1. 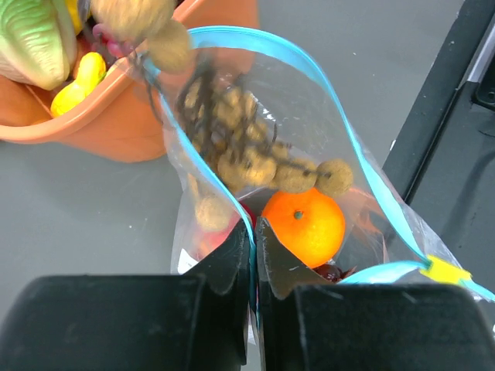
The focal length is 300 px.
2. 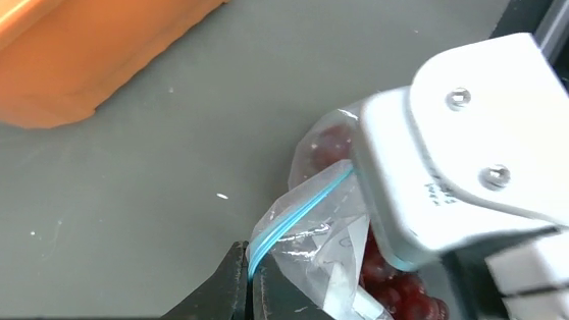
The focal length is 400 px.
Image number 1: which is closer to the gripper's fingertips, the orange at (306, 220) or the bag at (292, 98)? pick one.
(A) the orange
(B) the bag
(A) the orange

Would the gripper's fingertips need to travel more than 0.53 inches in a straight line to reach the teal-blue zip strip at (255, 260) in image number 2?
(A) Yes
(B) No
(A) Yes

